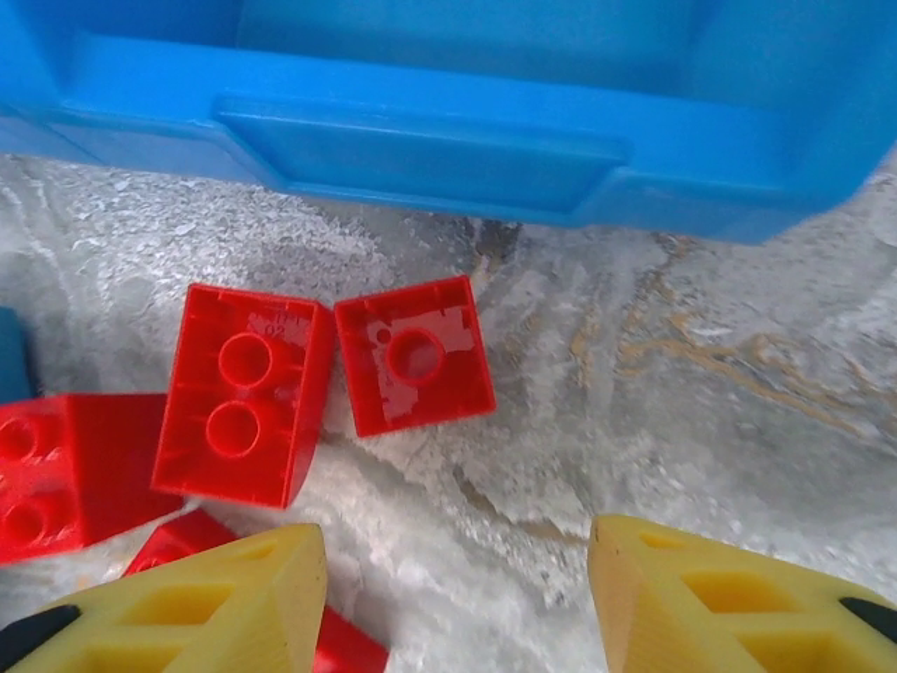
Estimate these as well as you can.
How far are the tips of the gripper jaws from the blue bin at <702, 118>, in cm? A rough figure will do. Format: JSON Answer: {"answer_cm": 8}
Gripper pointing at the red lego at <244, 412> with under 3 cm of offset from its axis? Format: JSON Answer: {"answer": false}
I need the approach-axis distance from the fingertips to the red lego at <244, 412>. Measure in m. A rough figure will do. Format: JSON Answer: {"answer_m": 0.04}
